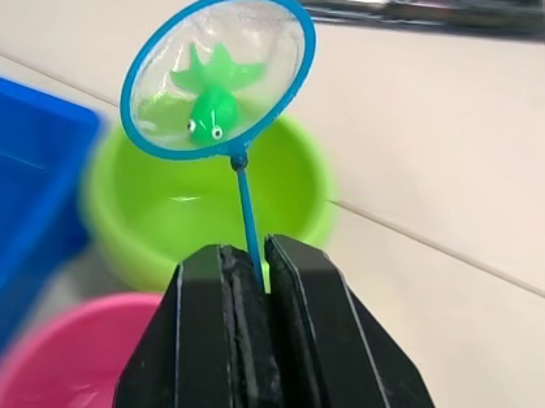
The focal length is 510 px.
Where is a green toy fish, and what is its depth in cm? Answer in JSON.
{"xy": [213, 78], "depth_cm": 19.3}
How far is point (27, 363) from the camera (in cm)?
19.9
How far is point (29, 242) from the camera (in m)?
0.23
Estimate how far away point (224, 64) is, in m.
0.19
